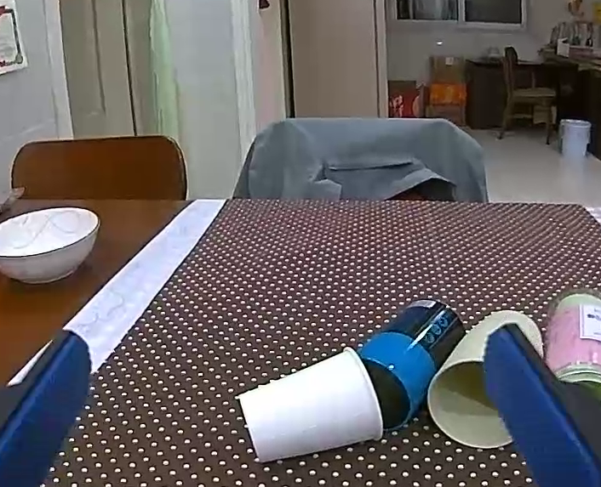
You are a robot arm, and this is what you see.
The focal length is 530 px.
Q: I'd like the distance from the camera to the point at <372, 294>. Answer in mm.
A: That's 591 millimeters.
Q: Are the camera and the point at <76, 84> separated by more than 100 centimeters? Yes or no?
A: yes
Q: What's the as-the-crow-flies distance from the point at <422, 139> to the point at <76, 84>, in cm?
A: Roughly 192.8 centimeters in a straight line.
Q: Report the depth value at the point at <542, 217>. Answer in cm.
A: Roughly 77.1 centimeters from the viewpoint.
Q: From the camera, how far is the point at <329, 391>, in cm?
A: I'd estimate 35.5 centimeters.
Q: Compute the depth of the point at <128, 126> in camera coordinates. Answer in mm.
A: About 2456 millimeters from the camera.
